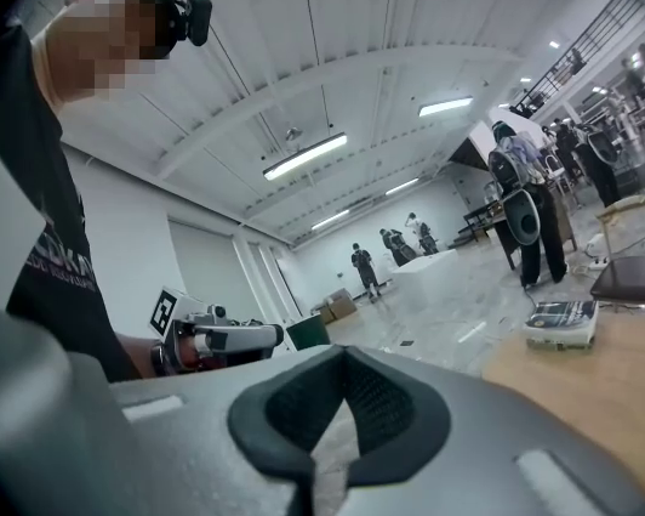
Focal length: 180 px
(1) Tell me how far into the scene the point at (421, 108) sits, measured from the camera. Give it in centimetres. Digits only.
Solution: 198.1
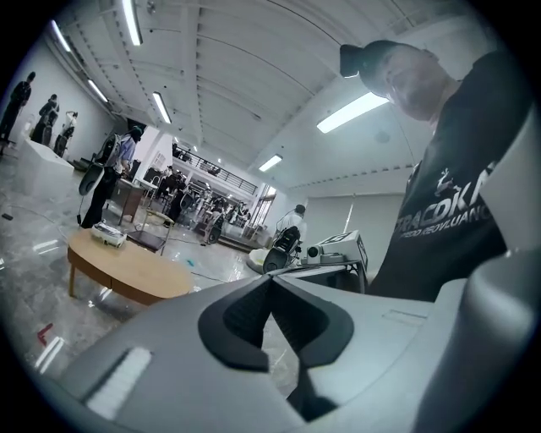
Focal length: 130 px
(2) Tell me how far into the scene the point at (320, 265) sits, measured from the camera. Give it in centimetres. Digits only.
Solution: 17.5
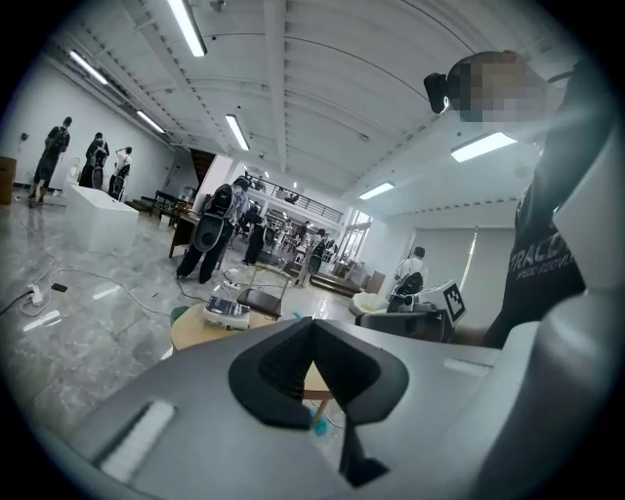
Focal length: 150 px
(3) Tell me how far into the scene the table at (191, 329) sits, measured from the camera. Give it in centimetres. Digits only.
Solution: 55.9
